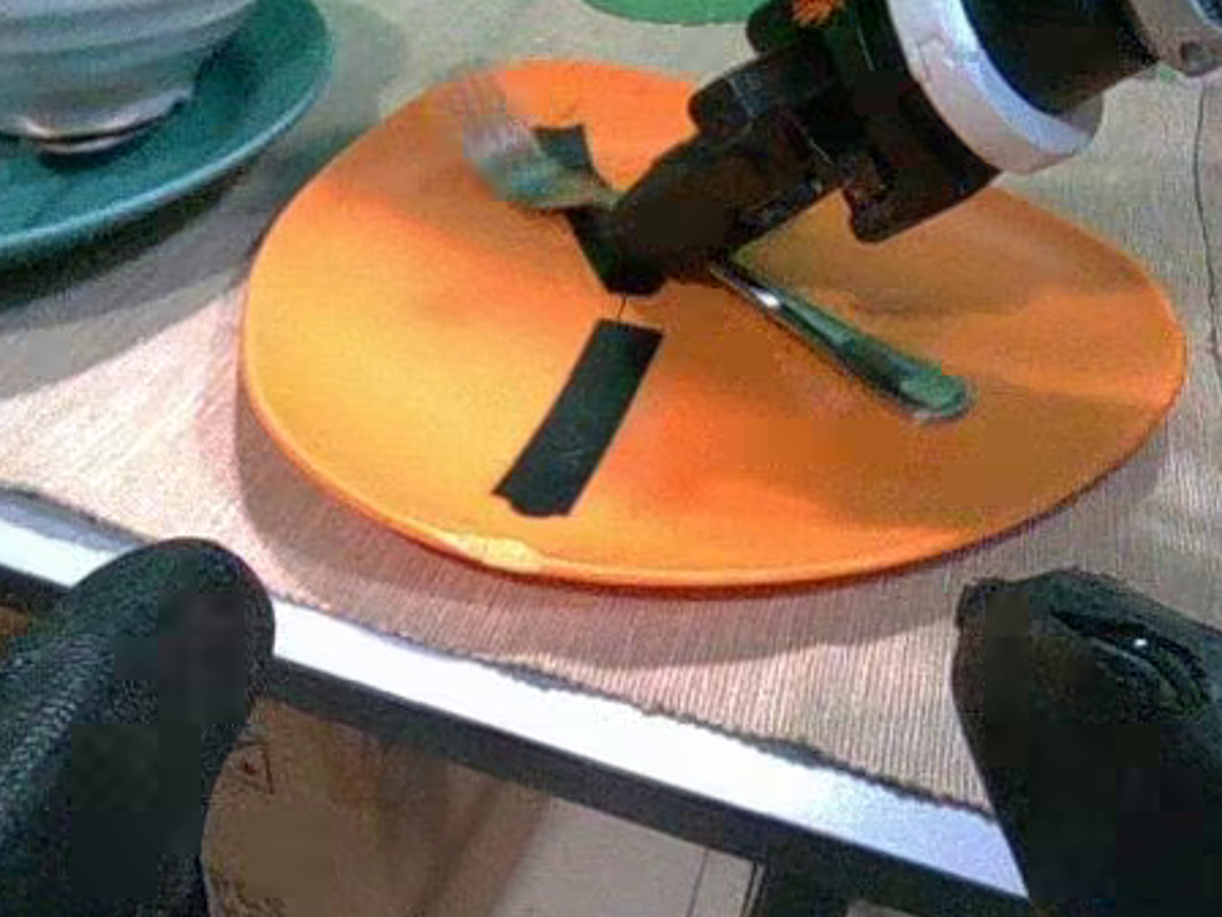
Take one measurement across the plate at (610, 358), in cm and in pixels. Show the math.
Real size ≈ 19.2 cm
Edges: (249, 300), (1138, 444)
Size in pixels = √((1138 − 249)² + (444 − 300)²) = 901 px
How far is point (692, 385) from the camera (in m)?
0.248
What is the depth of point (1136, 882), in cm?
7.3
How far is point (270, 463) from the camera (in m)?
0.228
